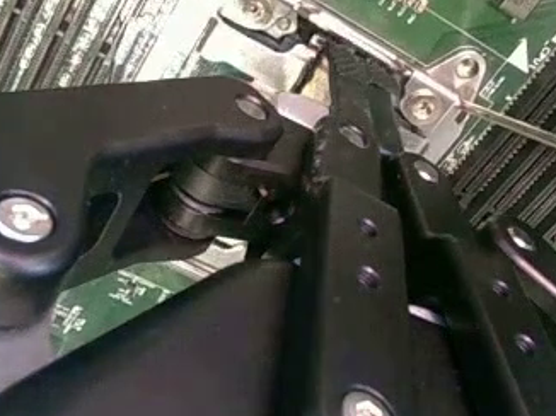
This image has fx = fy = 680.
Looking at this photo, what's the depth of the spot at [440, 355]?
Roughly 8.8 cm.
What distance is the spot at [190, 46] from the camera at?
Roughly 15.3 cm.
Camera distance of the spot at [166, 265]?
Roughly 19.5 cm.
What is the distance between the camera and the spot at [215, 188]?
Roughly 10.7 cm.
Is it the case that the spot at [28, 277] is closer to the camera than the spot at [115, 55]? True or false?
True.
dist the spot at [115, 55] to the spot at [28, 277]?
Roughly 10.0 cm.
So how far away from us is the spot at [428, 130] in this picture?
Roughly 16.2 cm.
